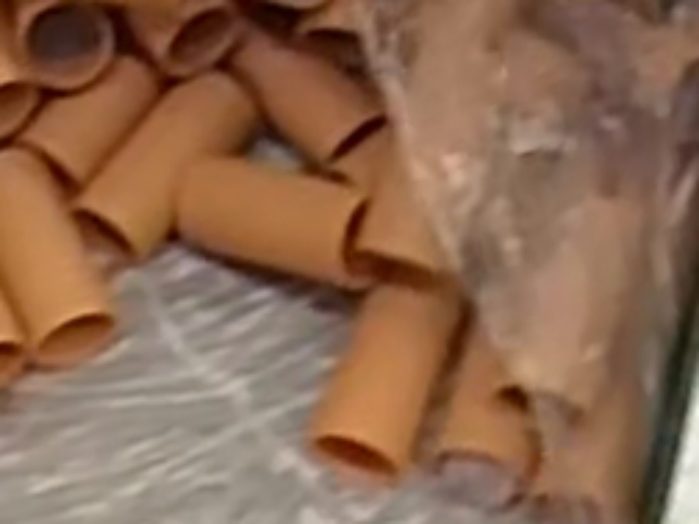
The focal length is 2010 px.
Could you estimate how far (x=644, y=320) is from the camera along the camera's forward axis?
41.0 centimetres

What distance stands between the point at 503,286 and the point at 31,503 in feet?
0.36

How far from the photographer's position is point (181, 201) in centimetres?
43.8

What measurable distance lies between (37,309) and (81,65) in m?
0.06

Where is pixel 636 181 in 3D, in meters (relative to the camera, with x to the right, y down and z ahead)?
(0.057, -0.016, 0.409)

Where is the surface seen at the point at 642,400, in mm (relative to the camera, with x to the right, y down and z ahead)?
(58, 27, 408)

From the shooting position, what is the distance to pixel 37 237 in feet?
1.42

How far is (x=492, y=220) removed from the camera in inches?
15.62

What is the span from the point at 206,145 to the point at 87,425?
6.8 cm

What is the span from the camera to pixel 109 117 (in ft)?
1.46

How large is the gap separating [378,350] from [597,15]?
8.2cm

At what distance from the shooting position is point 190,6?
43.2 cm

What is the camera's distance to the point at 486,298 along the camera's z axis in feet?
1.30

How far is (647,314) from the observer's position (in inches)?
16.14

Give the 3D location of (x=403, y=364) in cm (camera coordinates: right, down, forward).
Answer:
(1.1, 2.1, 42.1)

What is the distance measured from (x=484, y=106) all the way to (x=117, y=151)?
0.09m

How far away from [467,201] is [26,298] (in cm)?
9.9

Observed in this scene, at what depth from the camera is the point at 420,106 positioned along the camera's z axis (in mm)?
400
